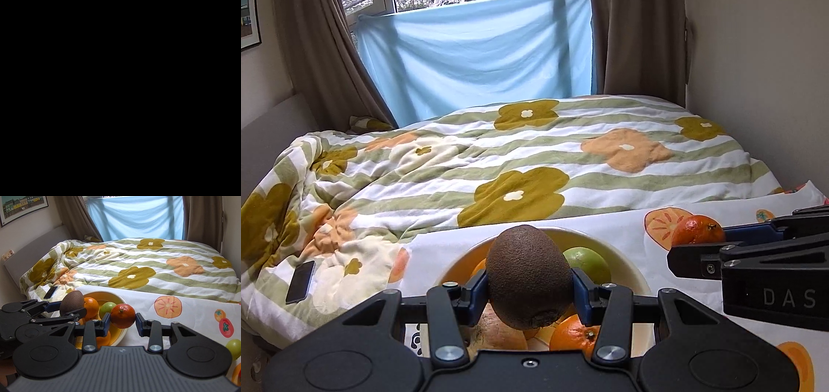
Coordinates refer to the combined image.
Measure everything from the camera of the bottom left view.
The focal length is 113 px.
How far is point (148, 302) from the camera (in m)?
0.32
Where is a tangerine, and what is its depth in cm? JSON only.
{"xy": [123, 315], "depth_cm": 12.9}
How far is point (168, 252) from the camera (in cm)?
87.3
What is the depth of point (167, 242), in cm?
98.9
